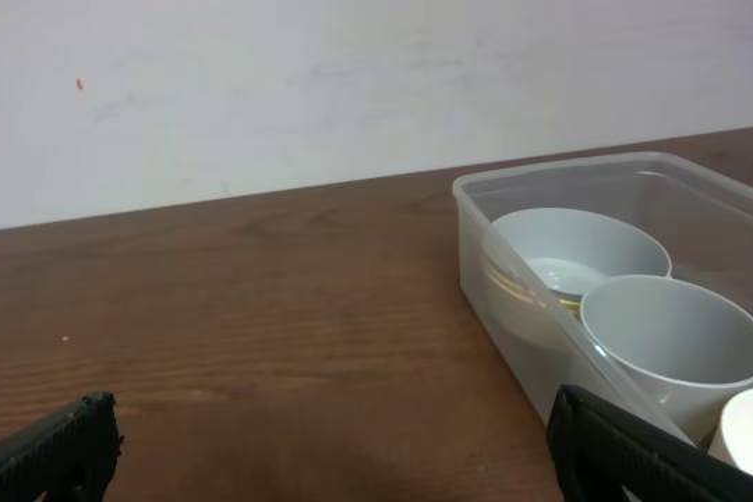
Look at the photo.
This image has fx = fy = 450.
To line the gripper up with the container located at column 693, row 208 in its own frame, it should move 27 centimetres to the right and 4 centimetres down.
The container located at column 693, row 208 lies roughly 36 centimetres from the fingertips.
